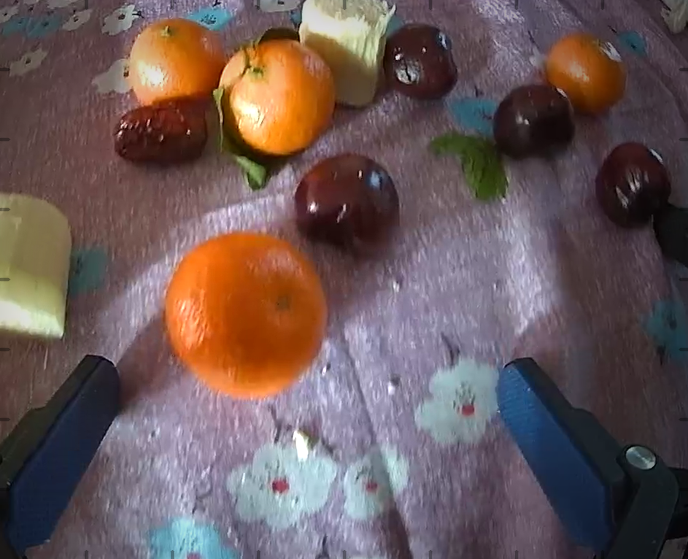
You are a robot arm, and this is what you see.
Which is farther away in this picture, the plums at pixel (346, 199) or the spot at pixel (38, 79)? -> the spot at pixel (38, 79)
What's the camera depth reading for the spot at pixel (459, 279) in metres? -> approximately 0.127 meters
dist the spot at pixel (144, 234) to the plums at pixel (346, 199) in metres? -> approximately 0.063 meters
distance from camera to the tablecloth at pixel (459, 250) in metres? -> approximately 0.131 meters
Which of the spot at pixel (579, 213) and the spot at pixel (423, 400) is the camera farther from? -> the spot at pixel (579, 213)
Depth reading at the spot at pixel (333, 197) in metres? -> approximately 0.113 meters
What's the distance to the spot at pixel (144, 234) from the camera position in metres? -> approximately 0.126 meters
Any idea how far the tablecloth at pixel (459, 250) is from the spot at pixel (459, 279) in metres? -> approximately 0.009 meters
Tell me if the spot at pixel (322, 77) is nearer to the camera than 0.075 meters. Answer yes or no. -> no
